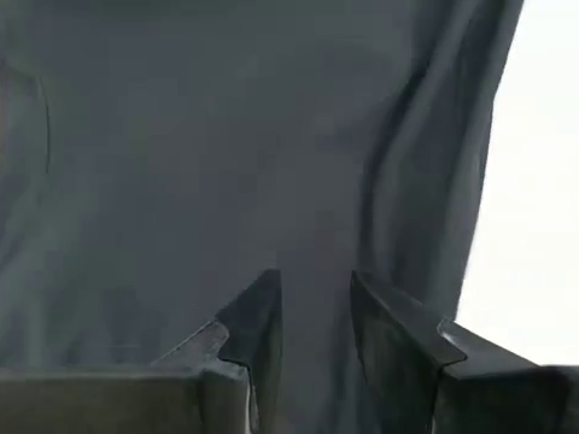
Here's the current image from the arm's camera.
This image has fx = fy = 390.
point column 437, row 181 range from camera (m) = 0.211
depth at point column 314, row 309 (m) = 0.210
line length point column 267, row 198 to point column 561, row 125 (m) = 0.177
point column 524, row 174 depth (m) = 0.228
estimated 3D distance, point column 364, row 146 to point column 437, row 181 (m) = 0.043
